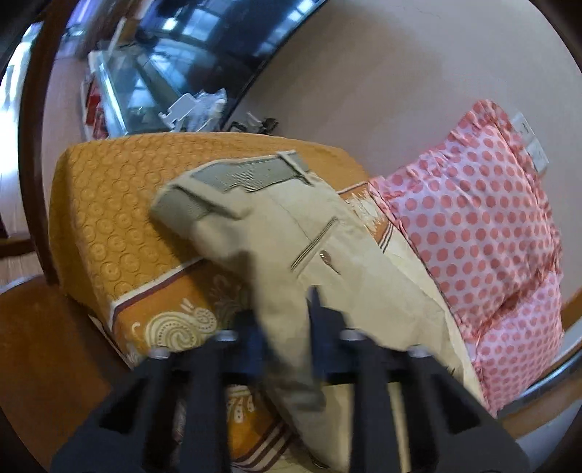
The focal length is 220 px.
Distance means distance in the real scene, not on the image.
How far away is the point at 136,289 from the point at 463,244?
542 mm

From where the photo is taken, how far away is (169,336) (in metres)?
0.090

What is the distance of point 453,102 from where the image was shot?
0.390m

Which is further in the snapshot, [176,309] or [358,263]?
[358,263]

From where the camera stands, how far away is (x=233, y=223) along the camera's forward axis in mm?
119

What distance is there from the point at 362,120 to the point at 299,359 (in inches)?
24.59

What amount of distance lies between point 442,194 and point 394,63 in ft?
1.292

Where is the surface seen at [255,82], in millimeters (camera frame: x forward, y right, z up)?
(647, -120, 547)

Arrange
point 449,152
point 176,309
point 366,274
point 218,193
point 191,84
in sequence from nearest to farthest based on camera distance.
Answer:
point 176,309
point 218,193
point 366,274
point 449,152
point 191,84

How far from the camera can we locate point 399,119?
19.31 inches

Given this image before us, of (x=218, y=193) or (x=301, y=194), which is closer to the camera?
(x=218, y=193)

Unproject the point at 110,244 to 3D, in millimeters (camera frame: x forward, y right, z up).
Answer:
(91, -95, -3)

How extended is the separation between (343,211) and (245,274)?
0.156 metres

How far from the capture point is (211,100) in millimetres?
513

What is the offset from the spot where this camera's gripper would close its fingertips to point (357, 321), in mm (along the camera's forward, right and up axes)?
(20, 49, -26)

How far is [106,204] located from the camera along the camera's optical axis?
9.8 centimetres

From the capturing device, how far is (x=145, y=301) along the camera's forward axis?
9.0 centimetres

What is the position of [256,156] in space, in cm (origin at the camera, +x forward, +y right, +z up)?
(23.6, -3.7, 9.1)

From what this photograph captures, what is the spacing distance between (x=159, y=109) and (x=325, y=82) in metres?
0.566

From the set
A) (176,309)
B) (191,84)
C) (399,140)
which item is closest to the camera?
(176,309)

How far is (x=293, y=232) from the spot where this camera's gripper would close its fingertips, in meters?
0.050

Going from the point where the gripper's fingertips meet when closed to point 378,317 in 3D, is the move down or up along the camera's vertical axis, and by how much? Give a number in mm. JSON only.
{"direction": "down", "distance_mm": 30}

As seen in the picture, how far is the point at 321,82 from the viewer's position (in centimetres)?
55.3

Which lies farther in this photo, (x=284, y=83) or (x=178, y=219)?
(x=284, y=83)

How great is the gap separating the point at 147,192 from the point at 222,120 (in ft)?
1.783

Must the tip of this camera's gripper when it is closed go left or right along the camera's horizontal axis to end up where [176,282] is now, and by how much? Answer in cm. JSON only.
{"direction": "left", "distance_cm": 6.1}

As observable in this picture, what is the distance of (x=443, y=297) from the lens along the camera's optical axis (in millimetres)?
417
